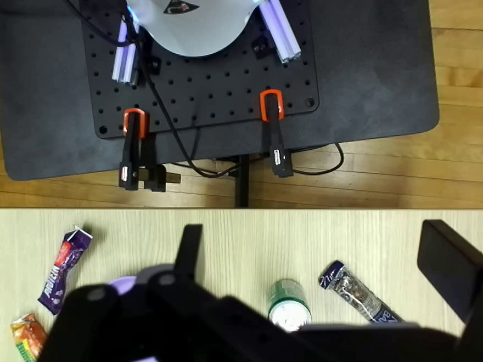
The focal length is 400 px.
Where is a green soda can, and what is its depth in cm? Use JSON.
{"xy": [287, 293], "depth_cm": 52.9}
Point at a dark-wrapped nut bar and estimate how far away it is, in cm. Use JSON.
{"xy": [358, 293], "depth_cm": 57.8}
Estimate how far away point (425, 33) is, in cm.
50.9
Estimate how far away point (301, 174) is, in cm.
130.8
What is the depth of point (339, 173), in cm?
129.7
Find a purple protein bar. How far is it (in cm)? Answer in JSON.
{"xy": [65, 270], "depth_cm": 61.1}
